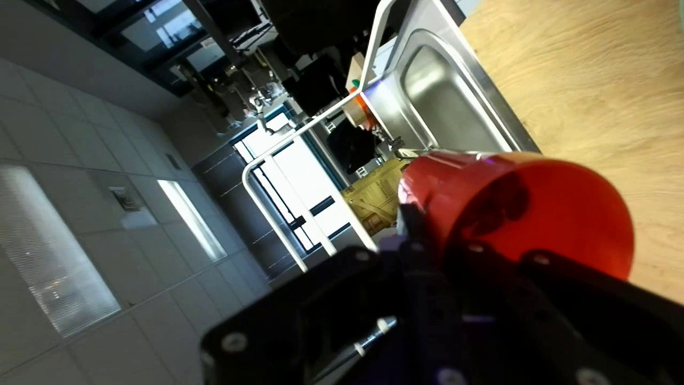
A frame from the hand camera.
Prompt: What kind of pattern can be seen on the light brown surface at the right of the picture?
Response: It has a wood grain pattern.

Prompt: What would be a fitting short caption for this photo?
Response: Robot gripper holding a red cup

Prompt: Depth estimate for point (112, 169), please. (Unit: metres)
Response: 3.47 metres

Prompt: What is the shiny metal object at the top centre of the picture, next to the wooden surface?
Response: It is a stainless steel sink basin.

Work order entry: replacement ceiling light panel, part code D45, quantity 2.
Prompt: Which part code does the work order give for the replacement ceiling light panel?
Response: D45

Prompt: What is the direct line distance between the cup at (566, 214) and point (508, 44) in metres?
Response: 0.37 metres

